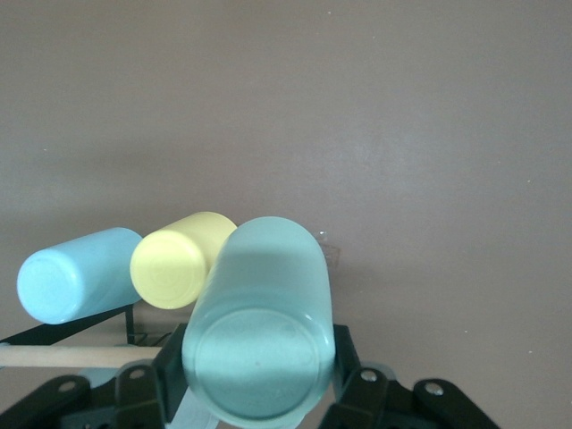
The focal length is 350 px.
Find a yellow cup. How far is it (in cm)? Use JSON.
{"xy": [173, 258], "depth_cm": 23.5}
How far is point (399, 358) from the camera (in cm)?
38.6
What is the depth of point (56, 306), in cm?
25.1
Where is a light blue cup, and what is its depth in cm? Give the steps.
Location: (259, 350)
Opposite edges: (189, 322), (332, 322)
Apparent size = 332 − 189 = 143 px
True size ≈ 5.3 cm
Distance from the camera = focal length × true size / apparent size = 350 × 5.3 / 143 = 13.0 cm
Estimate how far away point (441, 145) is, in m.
0.379
